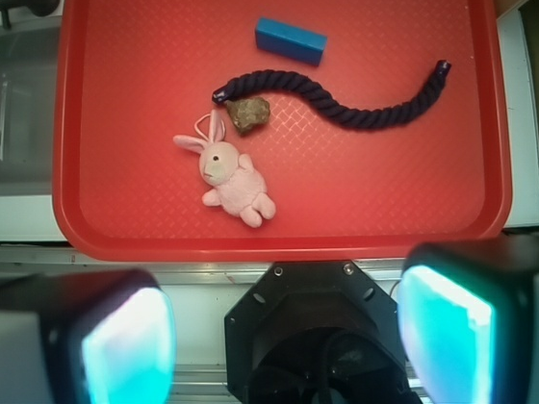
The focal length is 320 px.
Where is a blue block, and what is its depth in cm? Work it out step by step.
Location: (290, 41)
Edge pixels: (255, 31), (322, 51)
Apparent size = sqrt((322 - 255)**2 + (51 - 31)**2) = 70 px
Actual size ~ 5.9 cm
Distance from the camera = focal length * actual size / apparent size = 320 * 5.9 / 70 = 27.0 cm
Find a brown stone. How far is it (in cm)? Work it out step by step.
Location: (247, 114)
Edge pixels: (232, 119), (268, 101)
Apparent size = sqrt((268 - 232)**2 + (119 - 101)**2) = 40 px
Actual size ~ 3.4 cm
Distance from the camera = focal length * actual size / apparent size = 320 * 3.4 / 40 = 27.2 cm
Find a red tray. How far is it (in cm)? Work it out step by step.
Location: (284, 248)
Edge pixels: (57, 101), (504, 101)
Apparent size = 504 - 57 = 447 px
Actual size ~ 40.6 cm
Distance from the camera = focal length * actual size / apparent size = 320 * 40.6 / 447 = 29.1 cm
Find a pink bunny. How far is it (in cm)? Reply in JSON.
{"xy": [230, 173], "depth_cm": 25.4}
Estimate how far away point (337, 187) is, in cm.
28.6
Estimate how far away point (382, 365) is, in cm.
19.0
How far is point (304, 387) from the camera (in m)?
0.185
